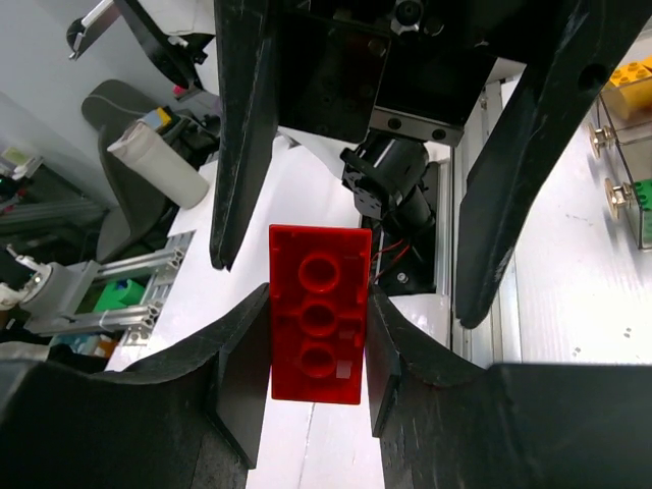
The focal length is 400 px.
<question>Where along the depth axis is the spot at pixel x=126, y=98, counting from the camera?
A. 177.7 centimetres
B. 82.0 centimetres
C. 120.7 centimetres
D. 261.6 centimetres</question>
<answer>D</answer>
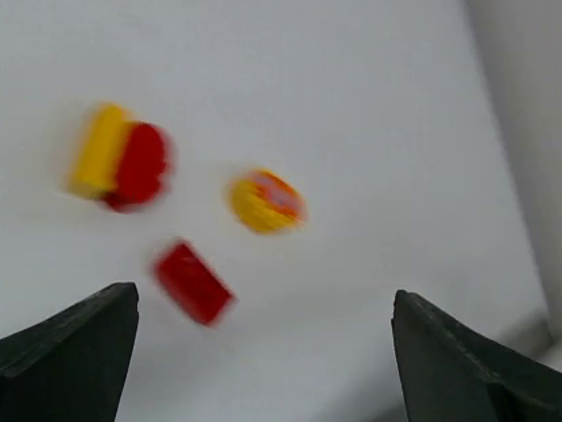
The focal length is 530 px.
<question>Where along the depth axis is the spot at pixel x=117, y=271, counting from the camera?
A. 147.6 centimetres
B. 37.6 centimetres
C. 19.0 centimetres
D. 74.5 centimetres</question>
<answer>B</answer>
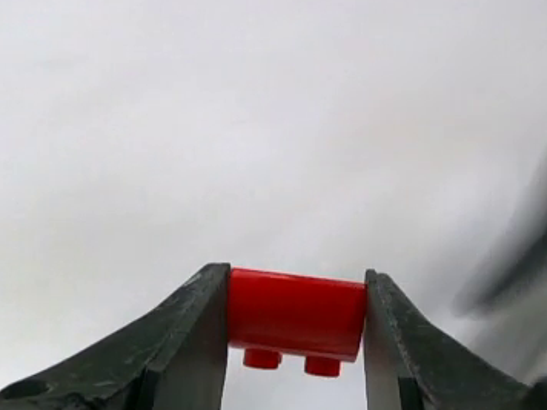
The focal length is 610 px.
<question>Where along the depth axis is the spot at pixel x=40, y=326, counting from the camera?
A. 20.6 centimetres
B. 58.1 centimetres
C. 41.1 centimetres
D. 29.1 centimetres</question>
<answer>C</answer>
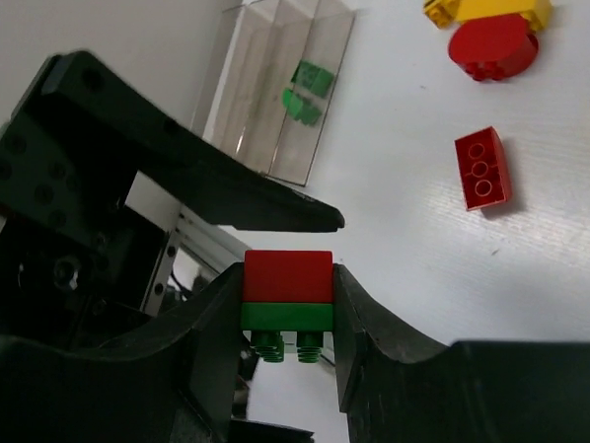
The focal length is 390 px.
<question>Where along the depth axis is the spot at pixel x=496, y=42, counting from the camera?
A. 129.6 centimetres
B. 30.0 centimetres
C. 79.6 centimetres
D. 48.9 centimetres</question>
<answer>B</answer>
